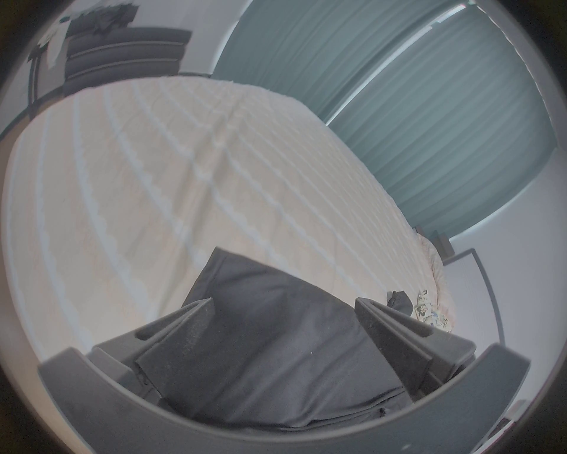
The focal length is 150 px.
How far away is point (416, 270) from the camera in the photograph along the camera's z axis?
616 mm

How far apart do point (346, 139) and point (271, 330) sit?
1517mm

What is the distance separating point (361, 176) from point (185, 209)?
2.748 feet

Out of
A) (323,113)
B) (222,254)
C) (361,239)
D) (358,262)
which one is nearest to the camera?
(222,254)

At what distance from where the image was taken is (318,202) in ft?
1.153

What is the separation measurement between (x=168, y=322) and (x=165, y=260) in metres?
0.102

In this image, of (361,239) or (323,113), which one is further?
(323,113)

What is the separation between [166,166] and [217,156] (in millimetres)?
86

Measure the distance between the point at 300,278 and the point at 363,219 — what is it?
354mm

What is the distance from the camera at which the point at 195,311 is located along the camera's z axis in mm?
71

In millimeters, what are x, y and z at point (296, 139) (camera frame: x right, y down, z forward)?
(47, -297, 478)

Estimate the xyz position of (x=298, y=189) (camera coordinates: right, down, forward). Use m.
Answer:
(0.034, -0.081, 0.328)

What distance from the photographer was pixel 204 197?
0.189 metres

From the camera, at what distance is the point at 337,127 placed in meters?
1.188

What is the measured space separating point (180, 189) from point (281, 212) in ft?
0.528

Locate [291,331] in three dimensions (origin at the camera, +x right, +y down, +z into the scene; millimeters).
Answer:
(11, 127, 164)

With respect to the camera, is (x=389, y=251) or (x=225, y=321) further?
(x=389, y=251)

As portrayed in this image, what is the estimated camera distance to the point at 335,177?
496 mm

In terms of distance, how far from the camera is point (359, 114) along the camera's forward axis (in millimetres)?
1039

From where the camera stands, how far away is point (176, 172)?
184 millimetres

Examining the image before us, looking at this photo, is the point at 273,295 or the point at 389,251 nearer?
the point at 273,295

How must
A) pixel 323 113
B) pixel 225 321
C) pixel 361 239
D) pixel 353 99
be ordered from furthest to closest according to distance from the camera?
1. pixel 323 113
2. pixel 353 99
3. pixel 361 239
4. pixel 225 321

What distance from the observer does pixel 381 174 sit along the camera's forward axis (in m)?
1.243
